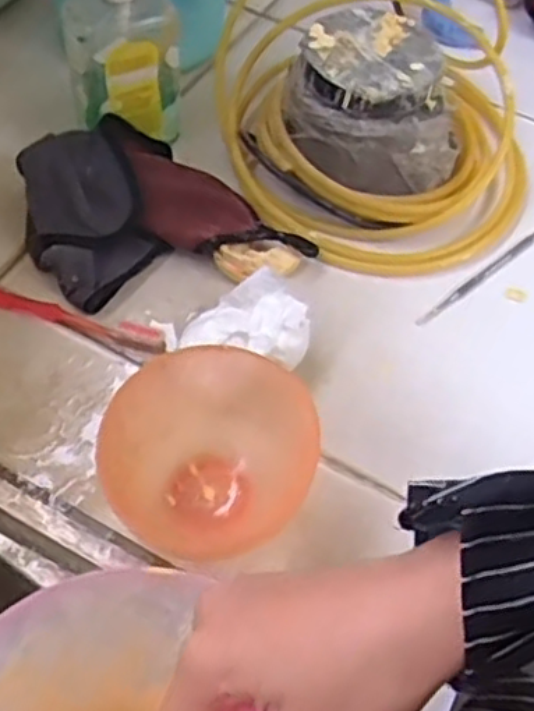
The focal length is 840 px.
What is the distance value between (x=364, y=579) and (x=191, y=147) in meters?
0.55

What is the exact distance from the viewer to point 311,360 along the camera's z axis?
1.899ft

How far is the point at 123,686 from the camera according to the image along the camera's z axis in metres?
0.40

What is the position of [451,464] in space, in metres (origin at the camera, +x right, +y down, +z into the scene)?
(0.120, 0.071, 0.553)

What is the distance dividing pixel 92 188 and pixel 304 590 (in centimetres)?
39.0

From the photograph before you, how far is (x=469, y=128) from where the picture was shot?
695mm

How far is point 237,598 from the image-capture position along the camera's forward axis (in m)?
0.32

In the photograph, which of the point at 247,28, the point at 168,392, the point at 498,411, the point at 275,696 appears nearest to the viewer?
the point at 275,696

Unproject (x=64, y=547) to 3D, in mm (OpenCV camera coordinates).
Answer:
(-119, 113, 509)

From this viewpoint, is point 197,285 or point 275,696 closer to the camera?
point 275,696

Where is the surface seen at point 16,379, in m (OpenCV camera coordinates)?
(-0.168, 0.016, 0.569)

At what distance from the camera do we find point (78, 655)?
37.3cm

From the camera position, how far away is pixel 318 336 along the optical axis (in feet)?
1.95

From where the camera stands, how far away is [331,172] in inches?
24.91

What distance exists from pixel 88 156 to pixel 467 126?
1.033ft

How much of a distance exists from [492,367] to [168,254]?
25.0 cm

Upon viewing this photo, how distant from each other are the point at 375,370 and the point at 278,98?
9.33 inches

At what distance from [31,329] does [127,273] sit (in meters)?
0.08

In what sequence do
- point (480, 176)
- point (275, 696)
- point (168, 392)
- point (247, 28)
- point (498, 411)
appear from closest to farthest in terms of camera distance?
1. point (275, 696)
2. point (168, 392)
3. point (498, 411)
4. point (480, 176)
5. point (247, 28)

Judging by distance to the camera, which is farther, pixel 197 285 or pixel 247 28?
pixel 247 28

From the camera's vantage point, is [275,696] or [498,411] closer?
[275,696]

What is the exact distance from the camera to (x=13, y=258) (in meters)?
0.62

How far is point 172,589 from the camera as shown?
36.3 centimetres
